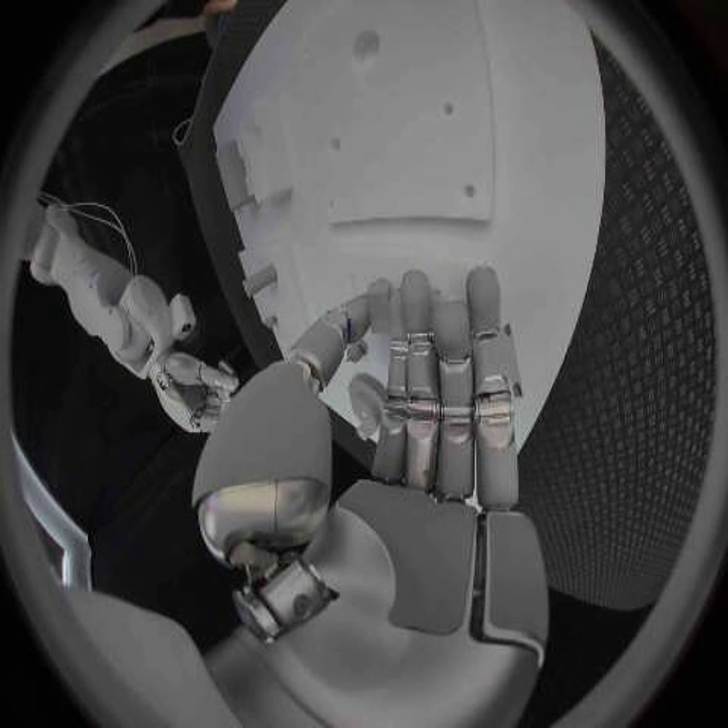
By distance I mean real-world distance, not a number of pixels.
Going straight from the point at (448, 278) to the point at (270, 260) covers 19.5 cm.
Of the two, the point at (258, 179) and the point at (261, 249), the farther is the point at (261, 249).
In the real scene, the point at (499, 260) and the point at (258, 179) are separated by 20.2 cm, point to point.
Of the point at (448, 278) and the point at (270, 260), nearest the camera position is the point at (448, 278).
